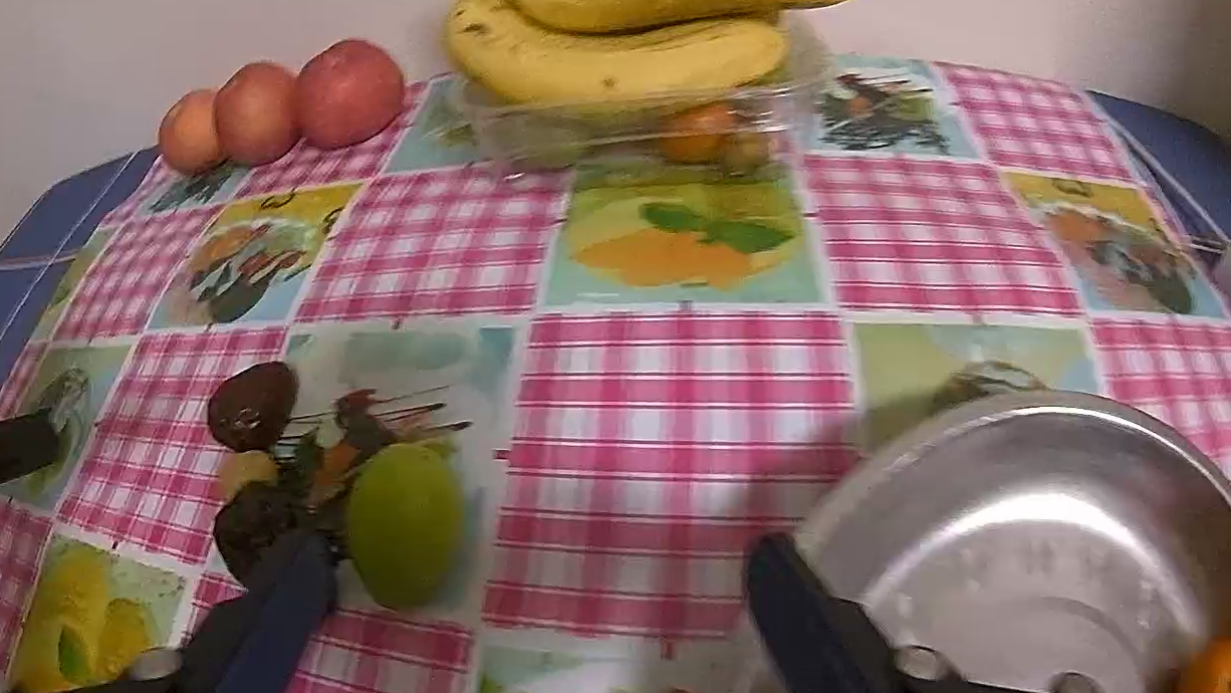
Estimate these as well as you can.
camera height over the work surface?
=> 19.0 centimetres
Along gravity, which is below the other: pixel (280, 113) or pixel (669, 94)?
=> pixel (280, 113)
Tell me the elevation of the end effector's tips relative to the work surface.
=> 6.6 centimetres
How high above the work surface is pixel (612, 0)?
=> 7.1 centimetres
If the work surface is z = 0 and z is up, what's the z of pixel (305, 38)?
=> 4.4 centimetres
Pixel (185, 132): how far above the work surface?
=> 3.5 centimetres
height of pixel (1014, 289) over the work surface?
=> 0.0 centimetres
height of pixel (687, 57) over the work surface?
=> 5.4 centimetres
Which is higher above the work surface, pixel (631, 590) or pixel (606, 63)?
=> pixel (606, 63)
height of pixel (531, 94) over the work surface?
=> 5.1 centimetres
